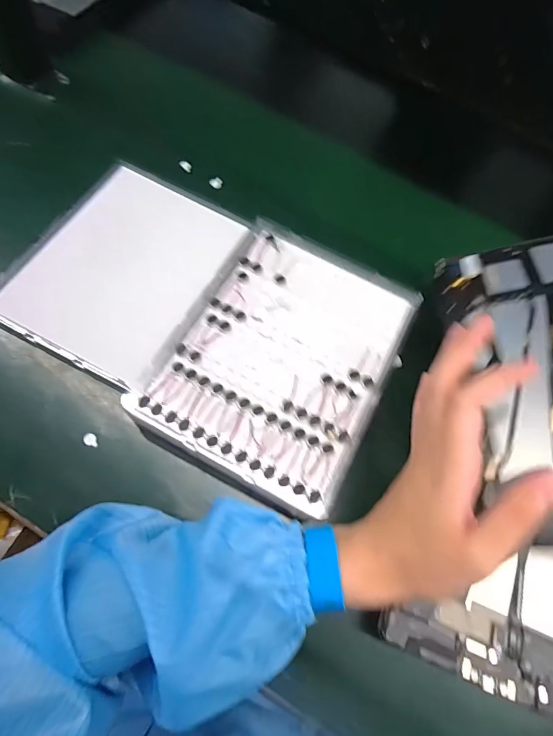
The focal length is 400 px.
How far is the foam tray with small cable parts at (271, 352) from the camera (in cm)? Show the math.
Edges: (325, 250), (217, 475)
Real span ≈ 21.6 cm
Span in pixels = √((325 − 217)² + (475 − 250)²) = 250 px
Depth = focal length × real span ÷ span in pixels = 400 × 21.6 ÷ 250 = 34.6 cm
